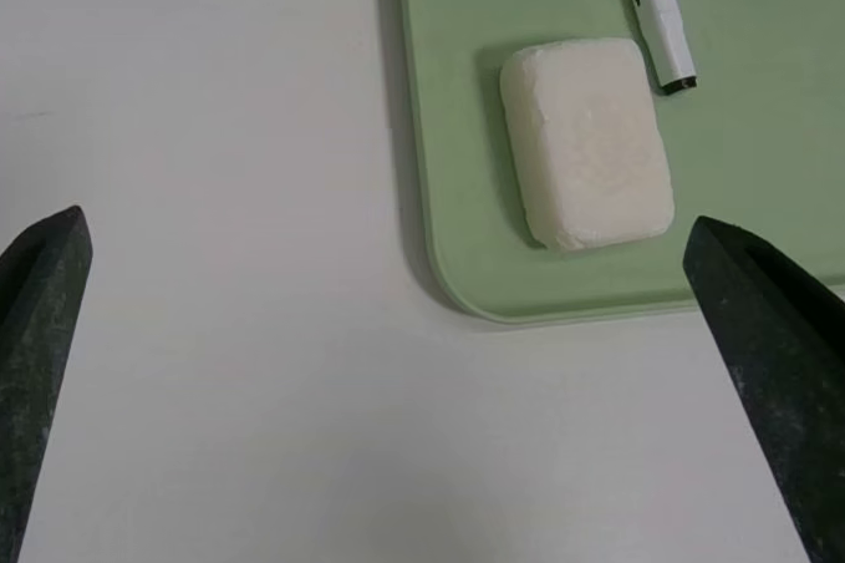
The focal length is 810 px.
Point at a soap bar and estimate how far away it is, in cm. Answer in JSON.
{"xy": [576, 91], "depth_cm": 32.6}
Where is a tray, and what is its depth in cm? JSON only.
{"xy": [803, 141], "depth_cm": 38.9}
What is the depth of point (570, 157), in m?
0.32
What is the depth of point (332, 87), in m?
0.33
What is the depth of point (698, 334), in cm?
36.2
